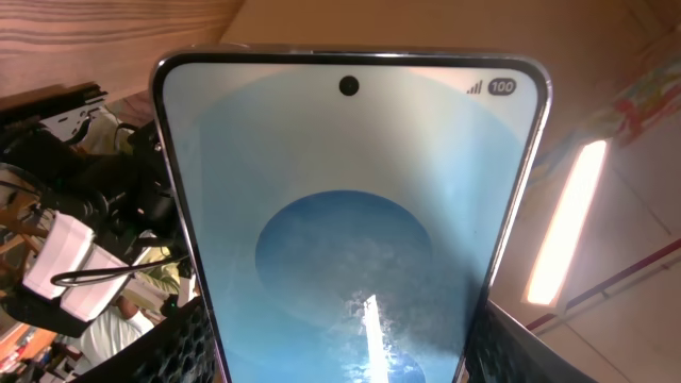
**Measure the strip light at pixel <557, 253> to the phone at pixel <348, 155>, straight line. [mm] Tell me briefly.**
It's about 2110 mm.

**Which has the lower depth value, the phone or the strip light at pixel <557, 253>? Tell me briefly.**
The closer one is the phone.

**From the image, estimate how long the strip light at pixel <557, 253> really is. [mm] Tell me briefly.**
It comes to about 961 mm.

